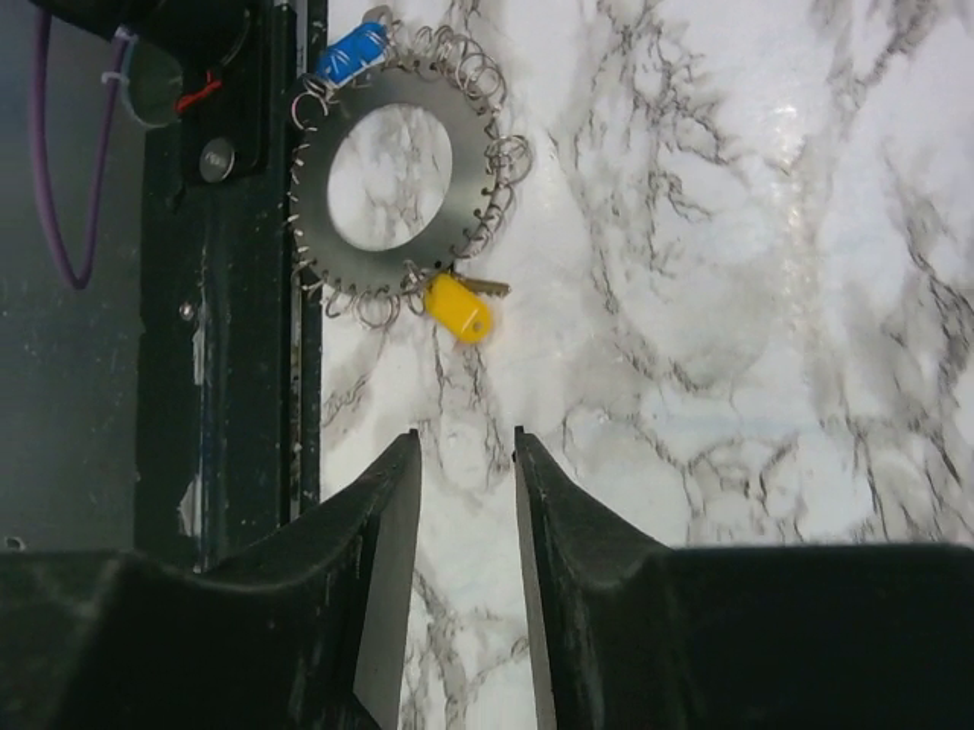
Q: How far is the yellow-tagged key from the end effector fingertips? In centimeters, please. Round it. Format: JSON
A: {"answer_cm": 17}
